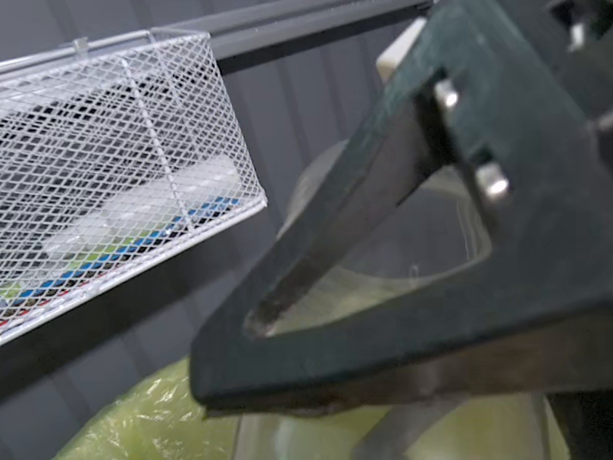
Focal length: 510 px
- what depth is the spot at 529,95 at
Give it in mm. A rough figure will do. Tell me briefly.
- The spot at 529,95 sits about 70mm away.
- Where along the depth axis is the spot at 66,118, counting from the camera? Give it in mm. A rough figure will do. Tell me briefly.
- 375mm, roughly.
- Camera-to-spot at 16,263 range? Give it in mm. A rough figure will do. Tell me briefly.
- The spot at 16,263 sits about 356mm away.
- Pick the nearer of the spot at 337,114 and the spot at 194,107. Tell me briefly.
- Closer: the spot at 194,107
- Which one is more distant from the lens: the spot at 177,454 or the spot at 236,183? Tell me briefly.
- That would be the spot at 236,183.
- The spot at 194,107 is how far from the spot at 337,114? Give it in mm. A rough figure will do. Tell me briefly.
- About 251mm, straight-line.
